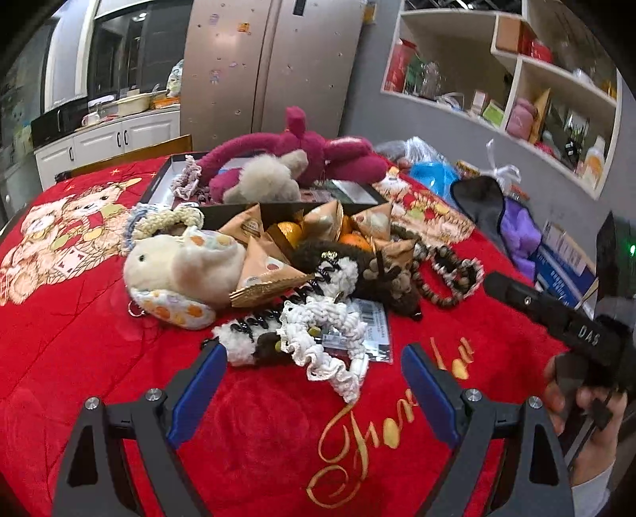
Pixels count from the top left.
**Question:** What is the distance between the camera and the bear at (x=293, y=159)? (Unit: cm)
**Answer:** 27.6 centimetres.

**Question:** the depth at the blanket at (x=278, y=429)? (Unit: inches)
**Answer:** 5.0 inches.

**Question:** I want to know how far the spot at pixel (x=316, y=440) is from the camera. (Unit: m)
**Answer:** 0.125 metres.

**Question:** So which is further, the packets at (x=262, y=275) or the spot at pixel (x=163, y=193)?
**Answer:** The spot at pixel (x=163, y=193).

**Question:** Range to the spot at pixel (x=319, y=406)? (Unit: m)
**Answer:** 0.142 metres.

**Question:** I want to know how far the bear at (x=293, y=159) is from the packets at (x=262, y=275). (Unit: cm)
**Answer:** 18.4 centimetres.

